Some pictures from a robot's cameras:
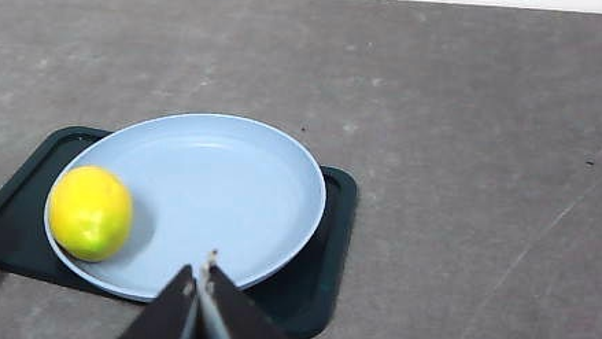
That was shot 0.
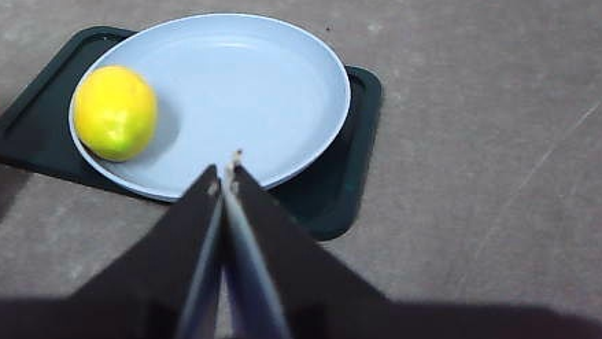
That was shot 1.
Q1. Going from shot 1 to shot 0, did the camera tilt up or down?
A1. Up

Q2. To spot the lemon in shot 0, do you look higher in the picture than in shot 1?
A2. No

